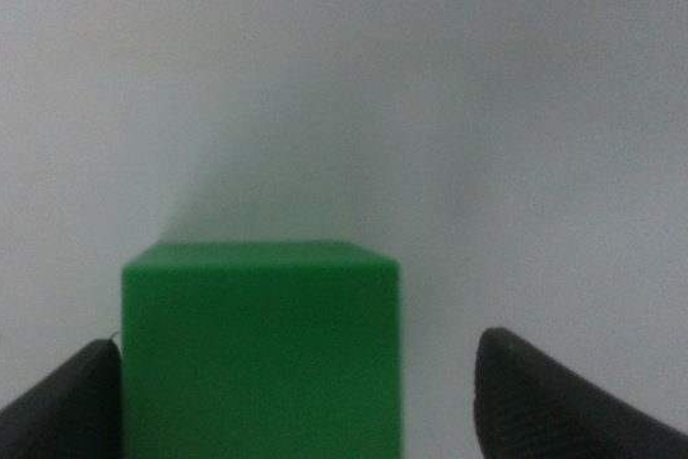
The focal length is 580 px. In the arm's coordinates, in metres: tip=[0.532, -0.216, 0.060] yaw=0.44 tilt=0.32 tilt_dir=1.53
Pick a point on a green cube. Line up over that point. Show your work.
Green cube: at (260, 347)
Where the gripper would land: (299, 380)
Offset right in the image ≈ -0.008 m
Offset up in the image ≈ 0.009 m
Image right, in the arm's axes = (cos(yaw), sin(yaw)) = (cos(0.44), sin(0.44)) = (0.905, 0.426)
Image up, in the arm's axes = (-sin(yaw), cos(yaw)) = (-0.426, 0.905)
Move = offset right × image right + offset up × image up = -0.008 × (0.905, 0.426) + 0.009 × (-0.426, 0.905) = (-0.011, 0.005) m
Target = tip + move = (0.532, -0.216) + (-0.011, 0.005) = (0.521, -0.211) m
Length of the move = √((-0.011)² + 0.005²) = 0.012 m
Lined up before moving (within 0.02 m)? 0.012 < 0.02, so yes
